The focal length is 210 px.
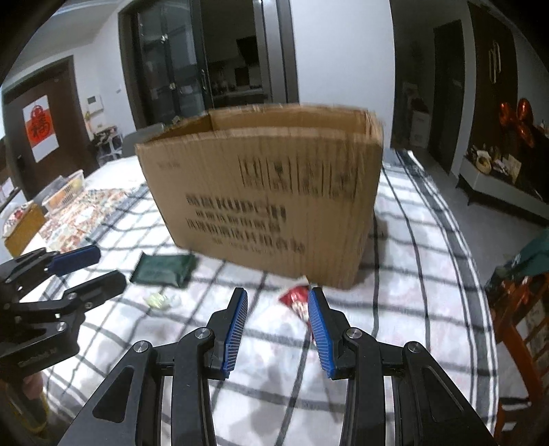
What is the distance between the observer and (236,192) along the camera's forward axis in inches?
6.44

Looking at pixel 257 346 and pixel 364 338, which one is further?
pixel 257 346

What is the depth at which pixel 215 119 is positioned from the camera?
0.274 m

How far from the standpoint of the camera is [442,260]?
21.2cm

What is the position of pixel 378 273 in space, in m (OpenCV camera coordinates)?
(0.113, 0.042, 0.216)

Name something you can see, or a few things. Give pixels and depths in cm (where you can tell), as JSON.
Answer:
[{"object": "open cardboard box", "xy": [268, 199], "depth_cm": 15.7}, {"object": "orange wooden chair", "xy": [521, 308]}, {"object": "dark green packet", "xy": [163, 269], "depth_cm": 23.5}, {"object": "small pale yellow-green wrapped snack", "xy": [159, 301], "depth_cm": 20.3}, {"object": "checked tablecloth", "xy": [411, 260], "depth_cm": 22.2}]

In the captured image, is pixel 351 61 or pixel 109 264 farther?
pixel 351 61

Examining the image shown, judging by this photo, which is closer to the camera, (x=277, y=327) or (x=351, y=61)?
(x=277, y=327)

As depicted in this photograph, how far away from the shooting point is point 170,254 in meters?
0.254

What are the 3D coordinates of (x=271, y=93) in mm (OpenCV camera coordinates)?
(-43, -1066, 1317)

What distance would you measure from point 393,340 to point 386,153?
0.488 meters

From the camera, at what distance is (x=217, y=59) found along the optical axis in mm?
2650

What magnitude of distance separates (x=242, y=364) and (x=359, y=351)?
0.131 metres

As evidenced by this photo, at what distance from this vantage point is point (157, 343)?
0.564 ft

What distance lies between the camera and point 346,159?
4.51 inches

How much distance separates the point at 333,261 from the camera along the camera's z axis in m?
0.178

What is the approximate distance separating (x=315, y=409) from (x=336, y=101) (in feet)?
4.527

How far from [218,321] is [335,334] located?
0.051 m
